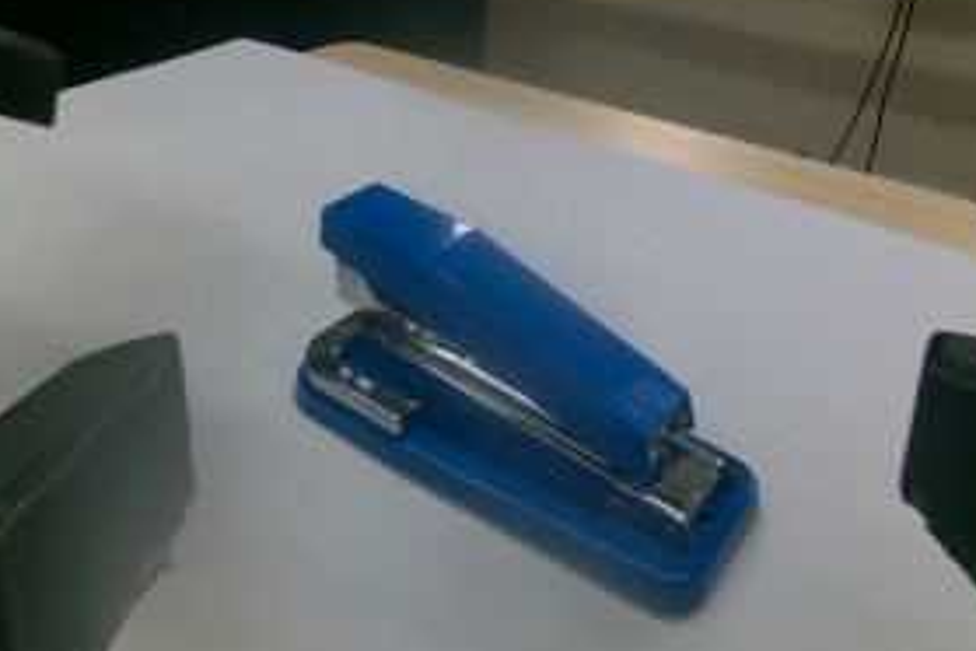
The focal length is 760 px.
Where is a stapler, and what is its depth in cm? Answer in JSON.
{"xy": [526, 383], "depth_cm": 18.7}
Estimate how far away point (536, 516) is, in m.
0.186
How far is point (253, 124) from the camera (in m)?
0.418
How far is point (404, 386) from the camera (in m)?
0.214
